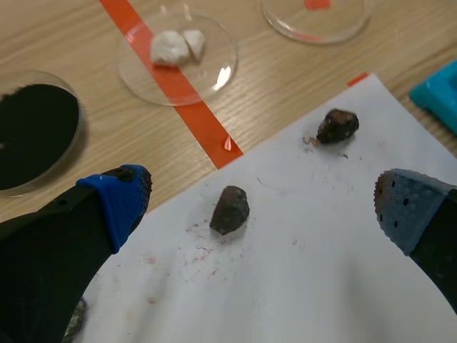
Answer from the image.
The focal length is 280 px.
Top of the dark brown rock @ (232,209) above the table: 2.2 centimetres
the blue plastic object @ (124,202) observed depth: 9.5 centimetres
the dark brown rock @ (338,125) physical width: 2.6 centimetres
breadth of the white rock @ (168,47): 2.7 centimetres
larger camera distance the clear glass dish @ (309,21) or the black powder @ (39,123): the clear glass dish
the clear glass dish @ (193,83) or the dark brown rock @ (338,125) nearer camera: the dark brown rock
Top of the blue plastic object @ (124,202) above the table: 8.6 centimetres
